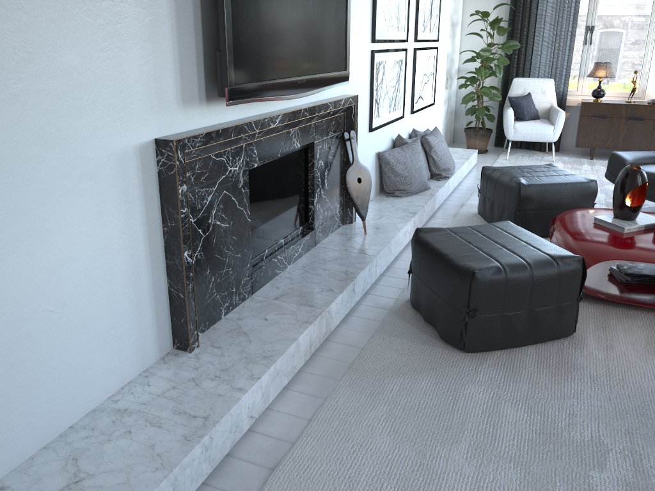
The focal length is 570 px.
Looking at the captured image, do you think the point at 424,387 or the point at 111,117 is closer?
the point at 111,117

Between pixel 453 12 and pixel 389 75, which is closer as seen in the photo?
pixel 389 75

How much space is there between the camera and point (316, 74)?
8.53 feet

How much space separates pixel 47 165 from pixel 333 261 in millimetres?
1638

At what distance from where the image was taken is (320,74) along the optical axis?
2632 millimetres

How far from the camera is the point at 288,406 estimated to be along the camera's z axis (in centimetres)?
198

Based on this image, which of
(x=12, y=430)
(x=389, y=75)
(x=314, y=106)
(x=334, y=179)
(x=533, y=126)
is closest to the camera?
(x=12, y=430)

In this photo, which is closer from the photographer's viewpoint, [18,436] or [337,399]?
[18,436]

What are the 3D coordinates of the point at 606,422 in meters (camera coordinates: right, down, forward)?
(0.94, 0.67, 1.91)

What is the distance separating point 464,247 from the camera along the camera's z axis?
2.45m

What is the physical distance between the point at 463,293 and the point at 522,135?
415 cm

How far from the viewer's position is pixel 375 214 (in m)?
3.64

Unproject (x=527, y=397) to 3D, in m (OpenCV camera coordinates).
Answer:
(0.72, 0.63, 2.03)

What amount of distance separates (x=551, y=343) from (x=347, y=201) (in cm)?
145

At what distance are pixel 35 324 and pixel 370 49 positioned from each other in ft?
8.86

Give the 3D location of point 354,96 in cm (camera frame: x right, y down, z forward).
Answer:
(15, -71, 320)

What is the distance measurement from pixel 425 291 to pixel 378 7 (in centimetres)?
197

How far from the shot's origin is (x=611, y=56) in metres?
6.14

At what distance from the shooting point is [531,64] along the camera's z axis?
6.39m

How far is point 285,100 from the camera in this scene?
2369 mm

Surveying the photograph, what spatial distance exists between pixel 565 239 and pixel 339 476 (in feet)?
5.88

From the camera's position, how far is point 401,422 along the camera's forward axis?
1.90 metres

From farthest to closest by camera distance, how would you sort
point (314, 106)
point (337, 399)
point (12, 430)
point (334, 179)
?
point (334, 179), point (314, 106), point (337, 399), point (12, 430)
